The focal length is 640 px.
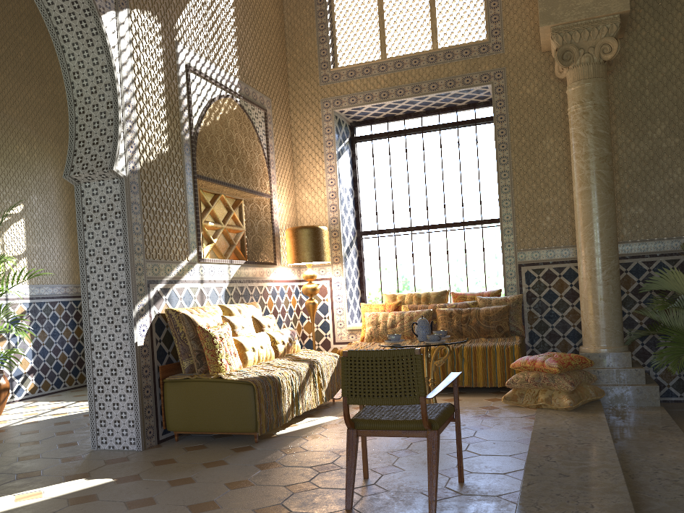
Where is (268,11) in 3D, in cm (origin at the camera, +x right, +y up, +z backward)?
(-129, 429, -1153)

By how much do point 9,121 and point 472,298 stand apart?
920 cm

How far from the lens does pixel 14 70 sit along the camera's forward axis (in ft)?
41.0

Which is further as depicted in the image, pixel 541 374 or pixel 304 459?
pixel 541 374

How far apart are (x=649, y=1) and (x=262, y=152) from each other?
6473 mm

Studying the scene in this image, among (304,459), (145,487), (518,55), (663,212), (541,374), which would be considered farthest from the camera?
(518,55)

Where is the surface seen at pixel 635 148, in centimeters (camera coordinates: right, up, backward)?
(458, 168, -1016)

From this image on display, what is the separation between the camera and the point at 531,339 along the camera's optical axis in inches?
416

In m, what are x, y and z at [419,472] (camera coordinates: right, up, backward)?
(0.69, -1.92, -5.59)

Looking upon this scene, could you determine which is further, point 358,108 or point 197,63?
point 358,108

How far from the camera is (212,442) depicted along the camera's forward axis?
7.33m

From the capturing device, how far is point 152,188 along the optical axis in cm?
778

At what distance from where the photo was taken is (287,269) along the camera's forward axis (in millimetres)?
11386

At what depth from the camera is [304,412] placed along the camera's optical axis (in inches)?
323

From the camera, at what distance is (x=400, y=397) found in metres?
4.68

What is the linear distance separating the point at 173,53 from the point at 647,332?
26.5 ft

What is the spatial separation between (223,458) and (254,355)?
1.84 meters

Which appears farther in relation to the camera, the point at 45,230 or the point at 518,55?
the point at 45,230

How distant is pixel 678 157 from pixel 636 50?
180 centimetres

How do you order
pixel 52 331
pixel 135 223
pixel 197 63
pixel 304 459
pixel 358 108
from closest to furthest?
pixel 304 459
pixel 135 223
pixel 197 63
pixel 358 108
pixel 52 331

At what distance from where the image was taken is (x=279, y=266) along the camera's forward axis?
11.1 meters

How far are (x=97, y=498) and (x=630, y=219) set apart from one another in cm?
857

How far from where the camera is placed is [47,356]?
41.0 ft
